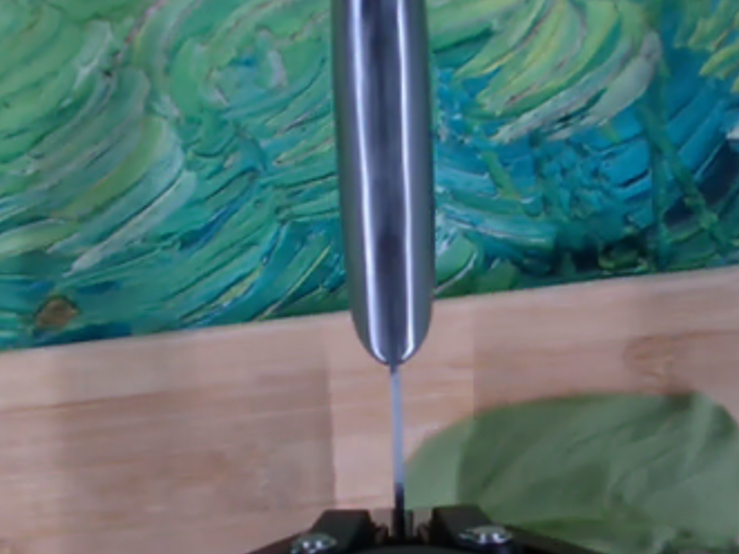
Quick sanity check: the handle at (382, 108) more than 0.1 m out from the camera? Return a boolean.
true
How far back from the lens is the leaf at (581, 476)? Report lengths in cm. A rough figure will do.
23 cm, roughly.
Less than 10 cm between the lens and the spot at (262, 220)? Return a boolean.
false
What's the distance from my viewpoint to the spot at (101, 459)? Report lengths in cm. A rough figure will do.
Around 24 cm.
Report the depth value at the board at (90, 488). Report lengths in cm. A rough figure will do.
Depth: 24 cm.
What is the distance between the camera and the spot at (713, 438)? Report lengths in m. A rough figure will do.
I'd estimate 0.23 m.
